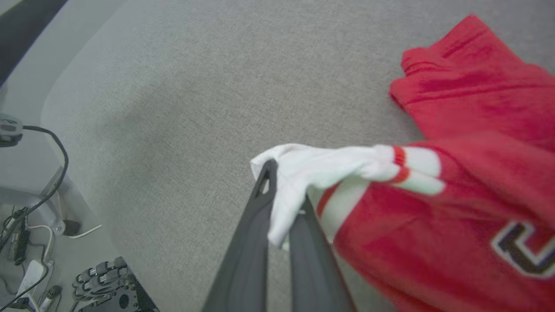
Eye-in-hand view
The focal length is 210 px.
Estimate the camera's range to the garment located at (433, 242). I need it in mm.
116 millimeters
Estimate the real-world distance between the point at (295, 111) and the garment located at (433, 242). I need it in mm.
133 millimeters
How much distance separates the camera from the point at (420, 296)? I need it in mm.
112 millimeters
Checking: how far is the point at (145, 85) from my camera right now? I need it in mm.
268 millimeters
